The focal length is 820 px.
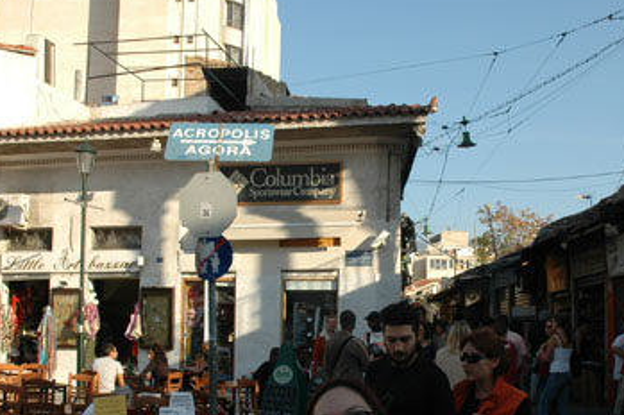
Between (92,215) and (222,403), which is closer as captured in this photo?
(222,403)

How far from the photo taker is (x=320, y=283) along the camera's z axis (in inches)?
615

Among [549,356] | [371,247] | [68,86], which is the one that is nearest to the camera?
[549,356]

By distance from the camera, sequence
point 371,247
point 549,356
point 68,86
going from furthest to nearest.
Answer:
point 68,86 > point 371,247 > point 549,356

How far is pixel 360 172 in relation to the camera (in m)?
15.7

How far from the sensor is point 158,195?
16772 mm

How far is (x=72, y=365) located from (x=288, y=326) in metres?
4.58

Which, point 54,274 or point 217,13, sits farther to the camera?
point 217,13

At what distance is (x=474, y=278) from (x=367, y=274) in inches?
506

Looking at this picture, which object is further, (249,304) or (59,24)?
(59,24)

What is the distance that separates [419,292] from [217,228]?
4202cm

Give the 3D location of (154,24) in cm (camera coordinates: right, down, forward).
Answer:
(-748, -871, 4056)

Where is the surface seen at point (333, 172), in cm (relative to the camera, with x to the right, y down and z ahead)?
(42, -66, 1586)

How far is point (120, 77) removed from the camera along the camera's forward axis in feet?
126

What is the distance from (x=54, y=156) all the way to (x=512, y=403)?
49.4ft

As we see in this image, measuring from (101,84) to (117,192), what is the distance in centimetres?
2413

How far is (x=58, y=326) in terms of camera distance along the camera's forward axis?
55.0 feet

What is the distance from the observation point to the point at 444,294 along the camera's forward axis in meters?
37.3

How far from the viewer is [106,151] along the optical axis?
56.0 feet

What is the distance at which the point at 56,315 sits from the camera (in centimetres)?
1680

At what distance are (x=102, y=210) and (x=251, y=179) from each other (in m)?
3.22

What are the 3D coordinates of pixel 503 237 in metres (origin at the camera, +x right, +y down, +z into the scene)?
(12.21, 1.88, 51.59)

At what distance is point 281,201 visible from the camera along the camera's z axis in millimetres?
16035
